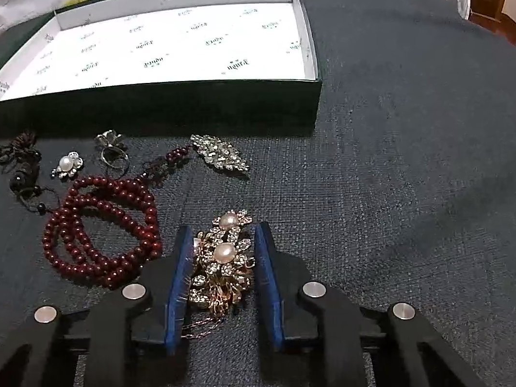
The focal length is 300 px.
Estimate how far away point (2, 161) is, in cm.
19.7
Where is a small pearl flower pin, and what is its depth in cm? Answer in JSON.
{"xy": [67, 166], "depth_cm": 17.9}
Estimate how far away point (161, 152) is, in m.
0.182
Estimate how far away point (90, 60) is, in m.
0.276
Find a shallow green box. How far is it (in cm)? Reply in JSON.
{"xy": [142, 114], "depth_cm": 19.0}
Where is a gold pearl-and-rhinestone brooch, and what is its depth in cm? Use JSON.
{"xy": [224, 252], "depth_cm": 12.5}
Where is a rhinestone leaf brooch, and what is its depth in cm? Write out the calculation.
Location: (220, 151)
Endpoints: (214, 168), (224, 140)
Size in pixels = sqrt((224 - 214)^2 + (168 - 140)^2) = 30 px
Actual size: about 1.7 cm
Depth = focal length * actual size / size in pixels = 300 * 1.7 / 30 = 17.0 cm
